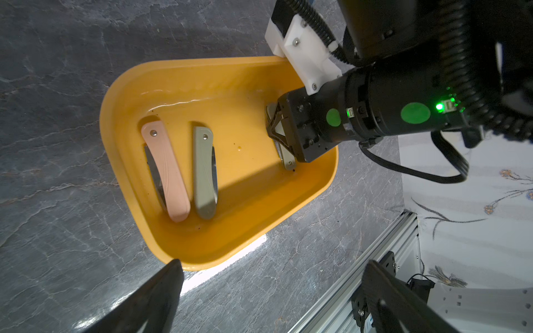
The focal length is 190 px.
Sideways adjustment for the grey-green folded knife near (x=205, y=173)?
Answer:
74 mm to the left
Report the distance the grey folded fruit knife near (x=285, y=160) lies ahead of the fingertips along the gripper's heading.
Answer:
198 mm
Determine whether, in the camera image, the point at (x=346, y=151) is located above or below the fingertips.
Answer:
above
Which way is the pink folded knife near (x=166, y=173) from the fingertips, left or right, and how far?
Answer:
106 mm to the left
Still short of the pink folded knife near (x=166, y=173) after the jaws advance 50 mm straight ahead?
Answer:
yes
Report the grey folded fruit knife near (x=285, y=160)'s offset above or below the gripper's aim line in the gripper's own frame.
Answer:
36 mm down
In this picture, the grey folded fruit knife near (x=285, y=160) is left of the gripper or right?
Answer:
right
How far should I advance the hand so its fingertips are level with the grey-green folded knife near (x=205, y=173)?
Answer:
124 mm
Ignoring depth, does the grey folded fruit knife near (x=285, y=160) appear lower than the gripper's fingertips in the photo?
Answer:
no
